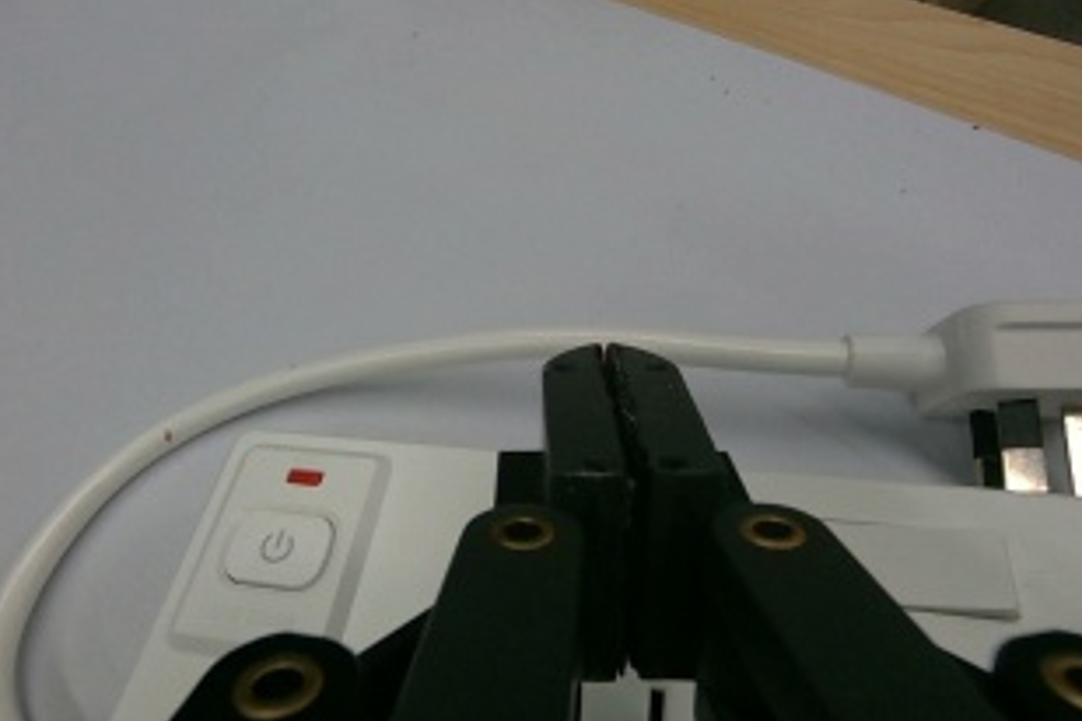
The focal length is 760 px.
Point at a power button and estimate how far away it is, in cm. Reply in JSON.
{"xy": [278, 551], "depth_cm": 12.9}
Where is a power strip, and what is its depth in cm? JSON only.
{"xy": [334, 516], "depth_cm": 13.3}
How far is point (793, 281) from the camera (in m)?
0.19
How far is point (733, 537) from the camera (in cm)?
7.1
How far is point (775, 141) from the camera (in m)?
0.23
